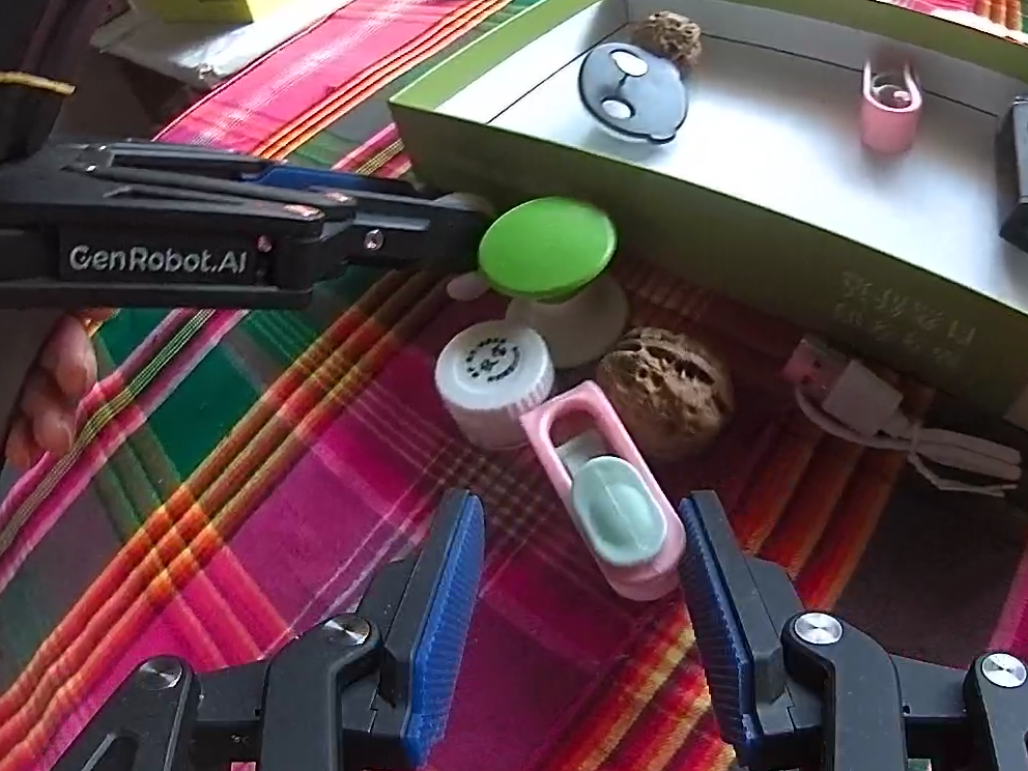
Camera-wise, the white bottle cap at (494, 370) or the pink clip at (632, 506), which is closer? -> The nearer one is the pink clip.
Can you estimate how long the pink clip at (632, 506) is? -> I'd guess 4.3 centimetres.
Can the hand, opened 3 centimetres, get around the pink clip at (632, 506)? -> yes
